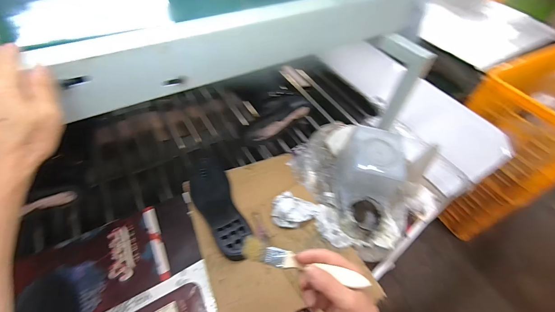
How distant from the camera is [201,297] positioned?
1.456 feet

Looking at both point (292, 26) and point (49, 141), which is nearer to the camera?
point (49, 141)

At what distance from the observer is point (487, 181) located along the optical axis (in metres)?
1.131

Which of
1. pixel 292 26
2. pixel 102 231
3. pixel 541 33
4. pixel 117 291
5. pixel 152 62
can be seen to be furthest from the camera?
pixel 541 33

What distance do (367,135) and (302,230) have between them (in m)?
0.226

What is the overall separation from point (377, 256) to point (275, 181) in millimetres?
259

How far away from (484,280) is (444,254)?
176mm

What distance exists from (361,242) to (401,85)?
1.188 ft

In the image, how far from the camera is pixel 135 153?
1162 mm

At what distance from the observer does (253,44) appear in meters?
0.854

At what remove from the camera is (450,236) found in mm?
1374

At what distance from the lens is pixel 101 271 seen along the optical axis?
0.484 metres

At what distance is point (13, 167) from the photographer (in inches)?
9.62

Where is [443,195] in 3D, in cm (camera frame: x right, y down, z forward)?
(38.9, 9.2, 61.7)

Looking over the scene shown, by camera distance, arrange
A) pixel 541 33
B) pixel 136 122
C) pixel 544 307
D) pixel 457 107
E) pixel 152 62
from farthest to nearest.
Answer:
pixel 541 33
pixel 544 307
pixel 136 122
pixel 457 107
pixel 152 62

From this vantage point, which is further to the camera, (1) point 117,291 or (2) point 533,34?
(2) point 533,34

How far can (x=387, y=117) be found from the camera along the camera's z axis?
66.5cm

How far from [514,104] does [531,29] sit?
82.6 cm

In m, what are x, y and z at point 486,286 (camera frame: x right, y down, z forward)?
(0.921, 0.578, 1.160)

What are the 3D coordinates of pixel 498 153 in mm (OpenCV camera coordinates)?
(686, -9, 817)

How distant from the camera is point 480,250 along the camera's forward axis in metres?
1.306

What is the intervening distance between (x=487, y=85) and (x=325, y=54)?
0.695 meters

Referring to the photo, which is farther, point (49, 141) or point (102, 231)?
point (102, 231)
